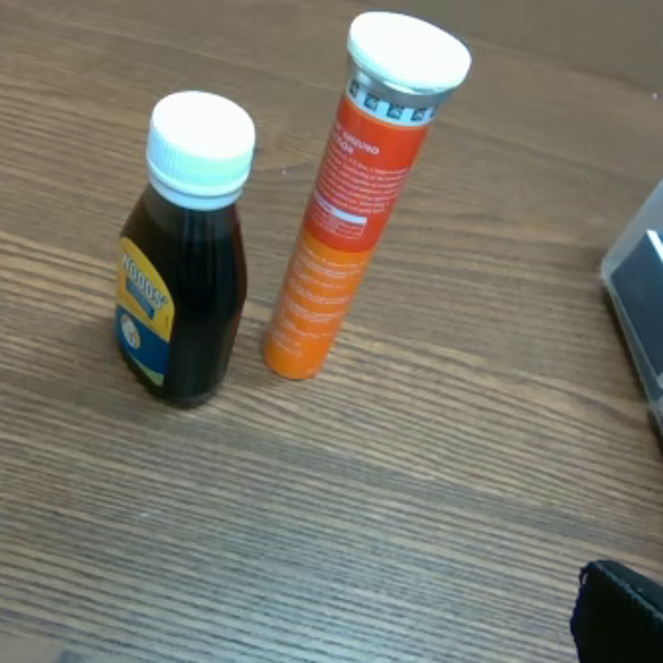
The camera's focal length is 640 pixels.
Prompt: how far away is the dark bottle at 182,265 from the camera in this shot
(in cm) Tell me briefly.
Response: Around 19.9 centimetres.

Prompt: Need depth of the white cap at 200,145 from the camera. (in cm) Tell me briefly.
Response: Depth: 17.2 centimetres.

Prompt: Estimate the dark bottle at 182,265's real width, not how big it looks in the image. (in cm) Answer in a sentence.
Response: I'd estimate 4.2 centimetres.

